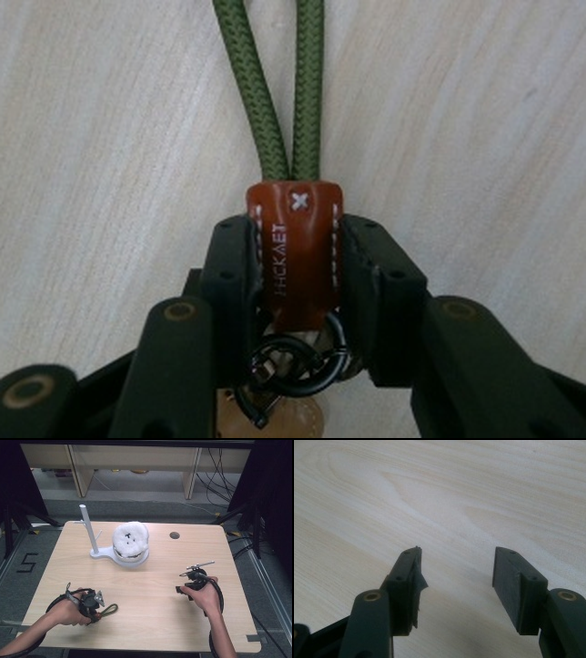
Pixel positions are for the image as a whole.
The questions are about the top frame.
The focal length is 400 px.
the surface at [447, 106] depth estimate = 107 millimetres
est. distance the surface at [178, 152] to the surface at [443, 318] = 76 millimetres
distance from camera to the surface at [443, 318] = 70 millimetres
the surface at [565, 84] z distance from camera = 108 millimetres
the surface at [67, 221] depth estimate = 106 millimetres
the surface at [178, 152] observed depth = 106 millimetres
lens-to-surface at [436, 219] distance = 111 millimetres
